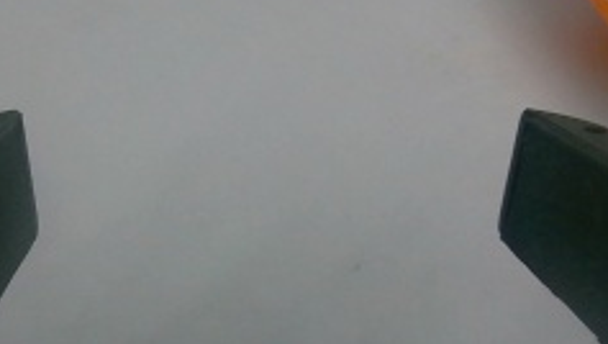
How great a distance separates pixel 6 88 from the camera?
8.51 inches

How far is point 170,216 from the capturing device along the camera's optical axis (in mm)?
183

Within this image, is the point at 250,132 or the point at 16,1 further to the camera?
the point at 16,1

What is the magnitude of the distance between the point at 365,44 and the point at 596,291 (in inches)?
6.74

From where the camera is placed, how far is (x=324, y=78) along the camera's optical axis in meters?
0.227

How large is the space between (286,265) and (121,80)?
107 millimetres

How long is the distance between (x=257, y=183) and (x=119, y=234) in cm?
5.0

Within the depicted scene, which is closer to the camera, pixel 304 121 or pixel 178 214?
pixel 178 214

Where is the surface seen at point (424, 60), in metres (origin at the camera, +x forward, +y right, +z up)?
(0.235, 0.049, 0.046)

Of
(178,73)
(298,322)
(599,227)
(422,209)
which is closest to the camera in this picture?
(599,227)

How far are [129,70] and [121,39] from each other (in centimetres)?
2.2

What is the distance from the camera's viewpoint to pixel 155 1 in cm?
25.5

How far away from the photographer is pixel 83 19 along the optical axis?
0.806ft

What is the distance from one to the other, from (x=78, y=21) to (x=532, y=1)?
0.679 ft

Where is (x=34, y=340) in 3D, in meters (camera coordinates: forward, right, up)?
(0.155, -0.078, -0.049)

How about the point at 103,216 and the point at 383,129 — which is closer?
the point at 103,216

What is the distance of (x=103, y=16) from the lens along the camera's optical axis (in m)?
0.247

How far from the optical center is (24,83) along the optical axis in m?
0.219

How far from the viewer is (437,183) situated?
197 millimetres

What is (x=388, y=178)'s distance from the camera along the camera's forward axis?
19.7cm

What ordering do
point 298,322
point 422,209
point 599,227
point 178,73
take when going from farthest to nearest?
point 178,73, point 422,209, point 298,322, point 599,227

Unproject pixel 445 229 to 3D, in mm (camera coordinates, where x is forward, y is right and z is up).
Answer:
(186, 44, -18)

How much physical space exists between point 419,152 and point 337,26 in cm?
7.6
